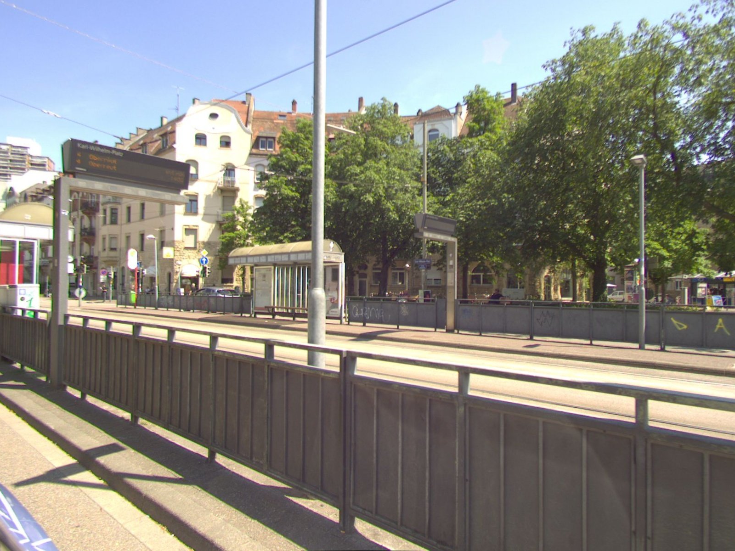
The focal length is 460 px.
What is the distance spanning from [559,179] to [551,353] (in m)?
12.6

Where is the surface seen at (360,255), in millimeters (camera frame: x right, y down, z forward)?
(-526, -1523, 35086)

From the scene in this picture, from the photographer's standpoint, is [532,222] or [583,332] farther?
[532,222]

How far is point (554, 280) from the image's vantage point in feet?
138

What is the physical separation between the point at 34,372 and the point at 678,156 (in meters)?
20.1

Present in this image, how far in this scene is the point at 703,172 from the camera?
15351 mm

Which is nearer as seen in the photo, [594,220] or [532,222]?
[532,222]

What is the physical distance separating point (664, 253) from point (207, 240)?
4065cm

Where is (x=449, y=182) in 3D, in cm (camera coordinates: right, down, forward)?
(526, -572, 2916)

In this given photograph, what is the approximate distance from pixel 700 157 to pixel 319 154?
18.7 meters

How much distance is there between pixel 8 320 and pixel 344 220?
23555 millimetres

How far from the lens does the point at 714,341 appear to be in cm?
924

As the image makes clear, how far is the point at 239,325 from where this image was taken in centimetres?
1686

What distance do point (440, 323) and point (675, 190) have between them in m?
10.7

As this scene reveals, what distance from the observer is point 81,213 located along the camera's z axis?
61421mm

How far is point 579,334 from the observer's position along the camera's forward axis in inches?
429

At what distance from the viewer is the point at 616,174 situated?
19.7m

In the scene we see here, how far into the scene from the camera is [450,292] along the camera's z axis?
4519 centimetres

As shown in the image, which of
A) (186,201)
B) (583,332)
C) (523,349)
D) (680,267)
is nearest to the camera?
(186,201)

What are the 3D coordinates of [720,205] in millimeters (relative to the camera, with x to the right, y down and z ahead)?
(13300, -2537, 17231)

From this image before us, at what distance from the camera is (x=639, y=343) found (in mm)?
9997

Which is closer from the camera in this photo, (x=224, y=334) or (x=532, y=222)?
(x=224, y=334)

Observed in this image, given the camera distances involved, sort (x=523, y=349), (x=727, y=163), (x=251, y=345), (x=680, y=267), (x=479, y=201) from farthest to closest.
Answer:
(x=680, y=267) → (x=479, y=201) → (x=727, y=163) → (x=251, y=345) → (x=523, y=349)
